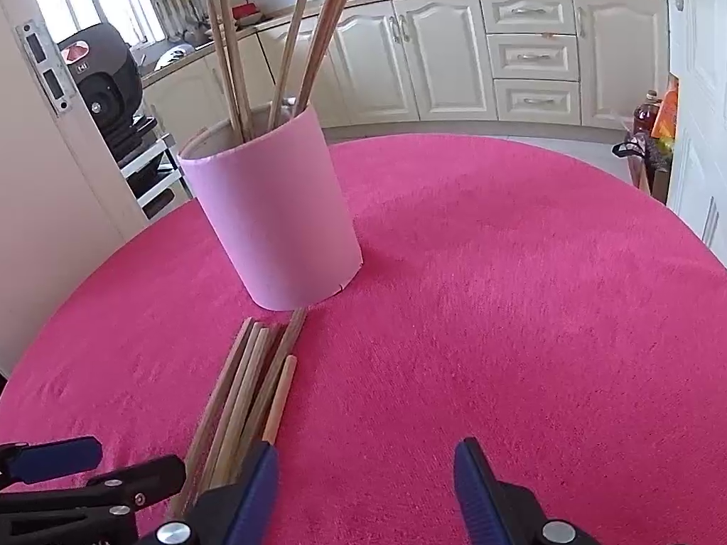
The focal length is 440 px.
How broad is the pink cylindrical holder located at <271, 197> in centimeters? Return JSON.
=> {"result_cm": 7.4}
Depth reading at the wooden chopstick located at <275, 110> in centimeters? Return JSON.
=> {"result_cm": 21.6}
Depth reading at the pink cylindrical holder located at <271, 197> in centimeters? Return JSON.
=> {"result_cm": 21.3}
